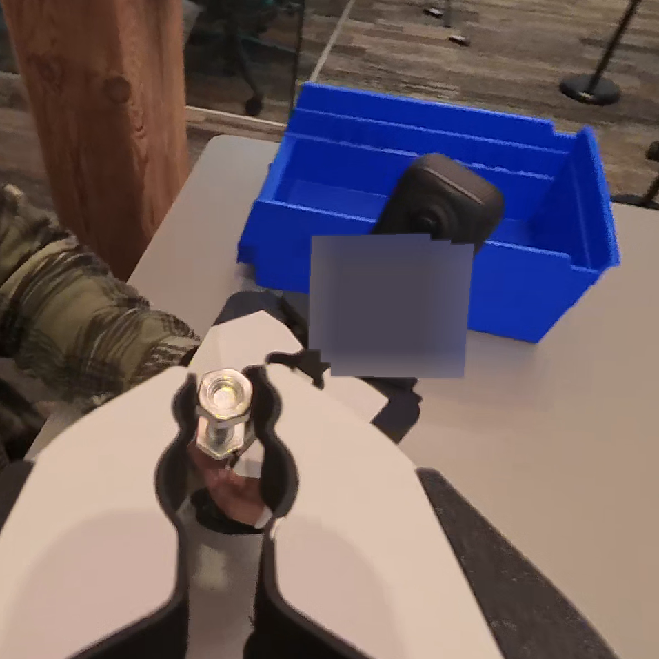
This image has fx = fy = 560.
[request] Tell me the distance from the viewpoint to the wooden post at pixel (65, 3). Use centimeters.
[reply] approx. 67.0 centimeters
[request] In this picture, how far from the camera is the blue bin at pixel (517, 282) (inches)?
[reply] approx. 19.7 inches
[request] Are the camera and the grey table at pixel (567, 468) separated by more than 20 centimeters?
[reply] yep
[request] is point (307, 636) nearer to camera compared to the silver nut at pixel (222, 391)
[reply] yep
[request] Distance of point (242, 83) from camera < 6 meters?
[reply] yep
